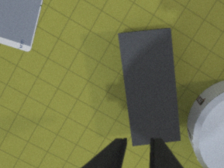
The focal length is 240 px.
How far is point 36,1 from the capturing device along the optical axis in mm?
207

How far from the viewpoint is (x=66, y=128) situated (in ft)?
0.762

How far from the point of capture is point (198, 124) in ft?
0.593

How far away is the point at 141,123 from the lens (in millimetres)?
192

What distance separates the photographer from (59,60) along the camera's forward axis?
21.8cm

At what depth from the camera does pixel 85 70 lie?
21.7 cm
